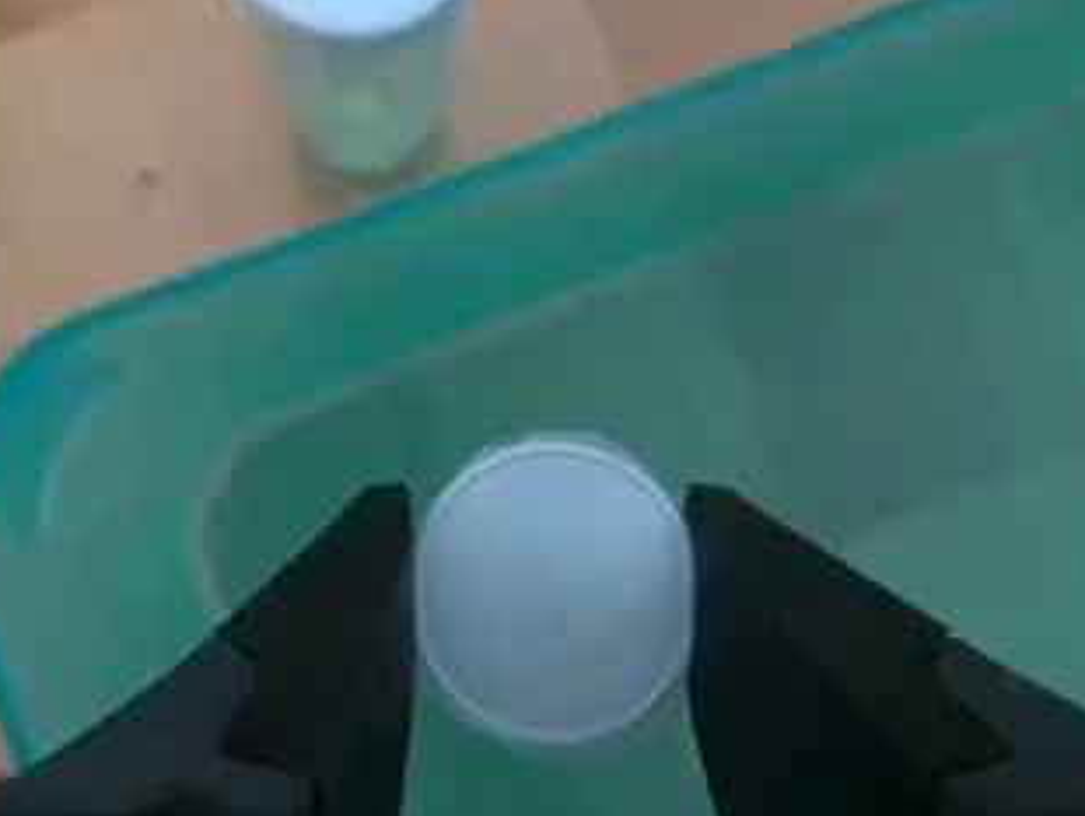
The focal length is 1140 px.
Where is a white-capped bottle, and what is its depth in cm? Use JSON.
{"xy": [554, 586], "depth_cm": 9.4}
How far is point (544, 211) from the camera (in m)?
0.169
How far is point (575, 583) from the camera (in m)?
0.094
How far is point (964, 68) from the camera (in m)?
0.176
